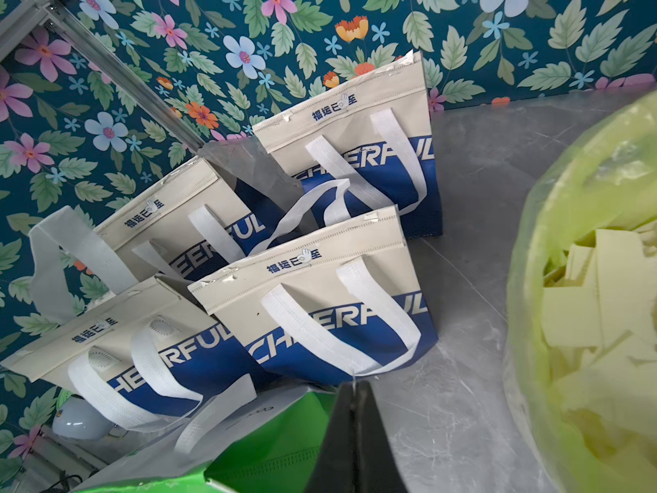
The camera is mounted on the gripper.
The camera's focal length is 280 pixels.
is the white bin at (538, 239) behind pixel (52, 126) depth-wise
(Y/N)
N.
Which one is closer to the lens, pixel (312, 122) or pixel (256, 266), in this image?
Pixel (256, 266).
Q: distance between pixel (469, 438) and pixel (52, 126) in mm? A rough figure will do.
Roughly 918 millimetres.
Which is nearer to the camera, would you say: pixel (481, 177) or pixel (469, 438)?
Pixel (469, 438).
Please tell me the depth of pixel (312, 147) as seen from the camera. (in mm) A rough figure will do.
Roughly 327 millimetres.
In this image, is pixel (188, 385) over 800 millimetres away from the camera? (Y/N)
N.
Roughly how far is pixel (256, 266) from the white bin at (538, 239) in the actual scene in mm? A rough figure will do.
Roughly 207 millimetres.
